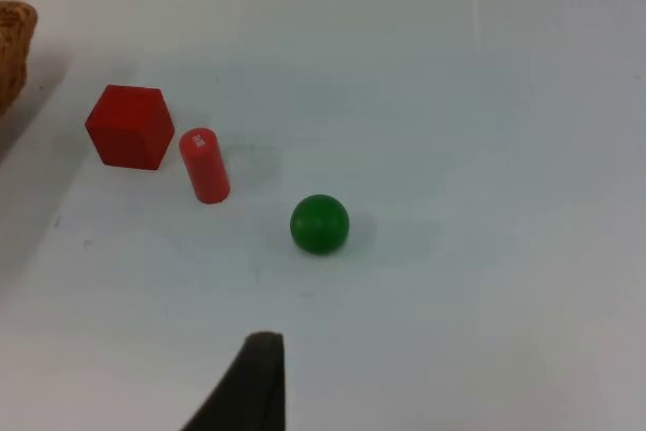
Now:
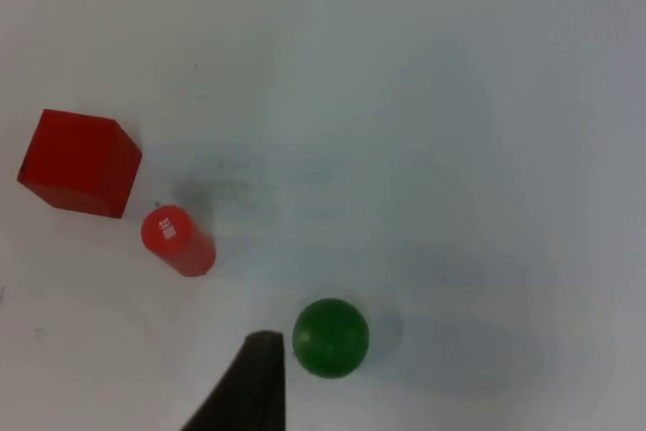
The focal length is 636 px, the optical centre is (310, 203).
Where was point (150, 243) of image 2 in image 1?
[185, 150]
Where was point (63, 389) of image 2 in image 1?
[106, 278]
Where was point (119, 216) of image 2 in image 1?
[156, 168]
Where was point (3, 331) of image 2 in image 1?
[59, 243]
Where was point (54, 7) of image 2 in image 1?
[111, 51]
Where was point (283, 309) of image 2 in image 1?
[282, 221]
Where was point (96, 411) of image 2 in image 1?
[133, 291]
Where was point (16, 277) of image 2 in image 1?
[72, 209]
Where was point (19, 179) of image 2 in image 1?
[86, 126]
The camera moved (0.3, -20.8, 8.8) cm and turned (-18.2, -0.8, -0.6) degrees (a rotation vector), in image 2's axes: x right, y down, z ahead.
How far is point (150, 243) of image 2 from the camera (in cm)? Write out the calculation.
Match in image 1: (185, 150)
Lens distortion: small
With the camera's turn undone = (185, 150) rotated by (18.2, 0.8, 0.6) degrees = (186, -67)
Shift in y = -67 - 243 = -310 px
Pixels from centre = -67 - 203 = -270 px
Depth = (focal length × move down - pixels from centre × move ahead) / shift = (636 × (-20.8) - (-270) × 8.8) / (-310) = (-13228.8 - (-2376)) / (-310) = -10852.8 / (-310) = 35.0 cm
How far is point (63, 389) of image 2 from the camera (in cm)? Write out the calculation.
Match in image 1: (106, 278)
Lens distortion: small
With the camera's turn undone = (106, 278) rotated by (18.2, 0.8, 0.6) degrees = (113, 72)
Shift in y = 72 - 389 = -317 px
Pixels from centre = 72 - 203 = -131 px
Depth = (focal length × move down - pixels from centre × move ahead) / shift = (636 × (-20.8) - (-131) × 8.8) / (-317) = (-13228.8 - (-1152.8)) / (-317) = -12076 / (-317) = 38.1 cm
